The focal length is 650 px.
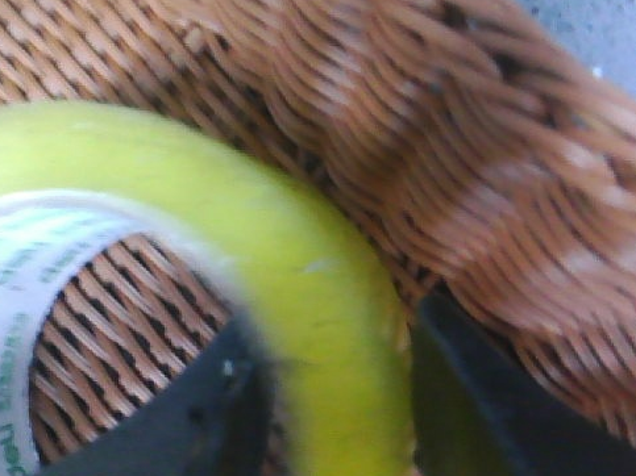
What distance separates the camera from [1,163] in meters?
0.099

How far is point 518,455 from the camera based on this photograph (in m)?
0.066

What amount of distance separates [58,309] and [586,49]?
0.143m

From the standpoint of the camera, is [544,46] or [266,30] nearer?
[544,46]

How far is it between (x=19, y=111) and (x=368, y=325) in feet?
0.210

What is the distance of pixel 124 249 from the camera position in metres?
0.158

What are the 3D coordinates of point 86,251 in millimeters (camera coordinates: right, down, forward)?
(-52, 3, 150)

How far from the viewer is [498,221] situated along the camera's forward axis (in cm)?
12.3

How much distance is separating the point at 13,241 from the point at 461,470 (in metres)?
0.086

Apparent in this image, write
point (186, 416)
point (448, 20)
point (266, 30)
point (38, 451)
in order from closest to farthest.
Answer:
point (186, 416)
point (448, 20)
point (266, 30)
point (38, 451)

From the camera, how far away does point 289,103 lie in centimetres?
14.5

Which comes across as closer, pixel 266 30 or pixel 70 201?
pixel 70 201

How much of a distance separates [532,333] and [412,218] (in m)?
0.034

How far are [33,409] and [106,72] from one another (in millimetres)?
84

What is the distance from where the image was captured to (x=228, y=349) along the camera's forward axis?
0.094 meters

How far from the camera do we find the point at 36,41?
0.549 feet

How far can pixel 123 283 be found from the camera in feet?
0.523

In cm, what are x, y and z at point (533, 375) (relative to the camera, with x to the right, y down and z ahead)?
(4.6, 2.9, 14.1)

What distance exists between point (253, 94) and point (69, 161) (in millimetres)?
67

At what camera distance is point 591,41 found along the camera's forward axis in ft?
0.509

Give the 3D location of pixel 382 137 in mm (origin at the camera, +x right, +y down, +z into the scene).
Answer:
(13, -20, 130)

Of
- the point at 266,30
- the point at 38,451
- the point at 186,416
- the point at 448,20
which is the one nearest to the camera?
the point at 186,416

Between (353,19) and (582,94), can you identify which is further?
(353,19)
